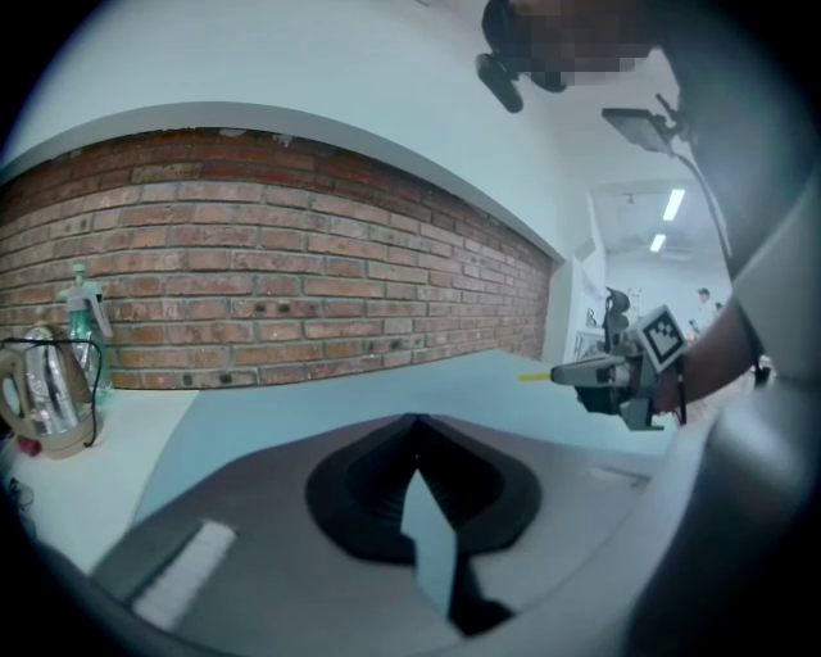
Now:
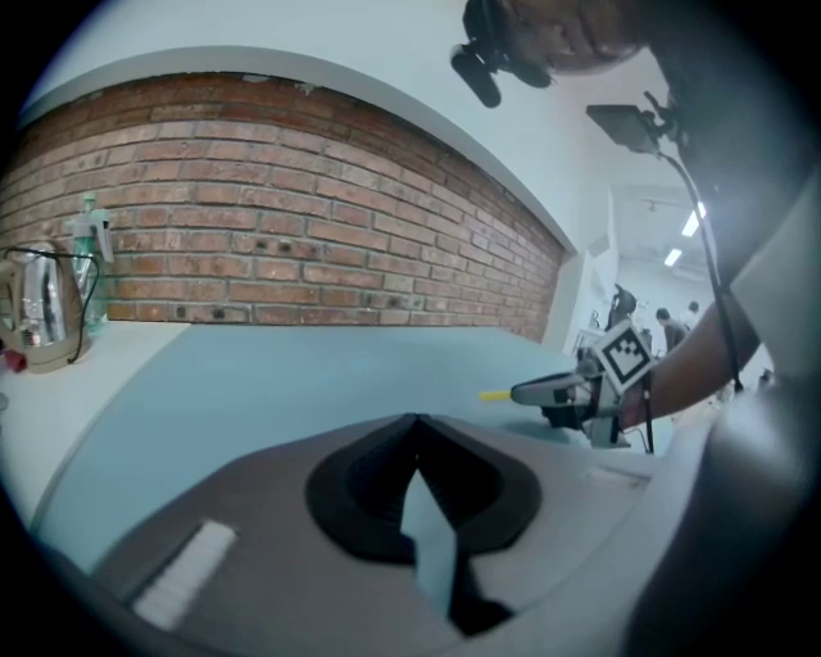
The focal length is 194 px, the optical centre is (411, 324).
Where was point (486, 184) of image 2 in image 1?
[470, 213]
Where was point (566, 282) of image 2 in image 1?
[558, 291]
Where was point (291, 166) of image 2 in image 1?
[280, 224]
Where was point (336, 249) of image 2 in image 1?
[334, 303]
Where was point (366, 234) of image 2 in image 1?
[361, 284]
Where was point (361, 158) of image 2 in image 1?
[347, 208]
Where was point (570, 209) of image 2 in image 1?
[552, 221]
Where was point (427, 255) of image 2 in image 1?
[423, 294]
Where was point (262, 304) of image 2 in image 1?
[268, 366]
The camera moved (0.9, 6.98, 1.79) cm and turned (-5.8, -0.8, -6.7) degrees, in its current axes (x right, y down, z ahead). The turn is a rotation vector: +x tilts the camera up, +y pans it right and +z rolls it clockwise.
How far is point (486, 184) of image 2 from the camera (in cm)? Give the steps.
In image 1: (470, 213)
Lens distortion: too large to triangulate
Depth by eye ≈ 69.7 cm
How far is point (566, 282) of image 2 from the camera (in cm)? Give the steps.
In image 1: (558, 291)
Lens distortion: too large to triangulate
Depth by eye ≈ 136.4 cm
